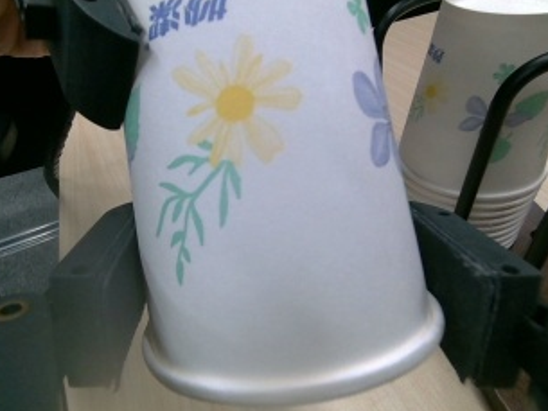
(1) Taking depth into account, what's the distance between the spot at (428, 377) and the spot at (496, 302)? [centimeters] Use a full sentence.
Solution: distance from the spot at (428, 377) to the spot at (496, 302) is roughly 14.5 cm
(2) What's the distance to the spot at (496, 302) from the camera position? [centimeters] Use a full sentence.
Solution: Measured from the camera, the spot at (496, 302) is 6.1 cm away.
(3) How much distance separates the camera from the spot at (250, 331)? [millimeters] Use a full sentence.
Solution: The spot at (250, 331) is at a depth of 53 mm.
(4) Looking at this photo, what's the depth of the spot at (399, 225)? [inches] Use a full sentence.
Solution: From the viewpoint of this photo, the spot at (399, 225) is 2.4 in away.
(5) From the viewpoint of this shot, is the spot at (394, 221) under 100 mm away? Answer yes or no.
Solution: Yes
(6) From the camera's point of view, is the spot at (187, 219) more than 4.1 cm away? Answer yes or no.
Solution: Yes
